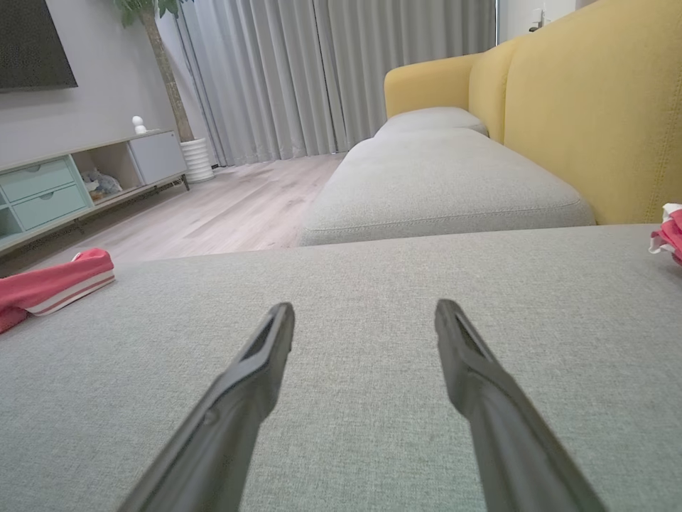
**Estimate the true distance between the point at (383, 28) and the point at (661, 313). Measure in m.**
3.65 m

**Estimate the true distance between the point at (640, 294) and the point at (261, 458). Measure in m.**
0.30 m

**Estimate the true distance between the point at (212, 141) and the point at (131, 56). Measure in m.**
1.09 m

**The point at (131, 56) and the point at (640, 294): which of them is farther from the lens?**
the point at (131, 56)

**The point at (261, 458) is how far from the camera in m?**
0.19 m

**Is the point at (212, 141) nearer to the camera than the point at (661, 313), or the other way round?**
the point at (661, 313)

**Can you tell if the point at (84, 80) is more than 6 m away from the camera? Answer yes or no.**
no

**Let me know the depth of the point at (383, 28). Measure in m.**
3.24 m

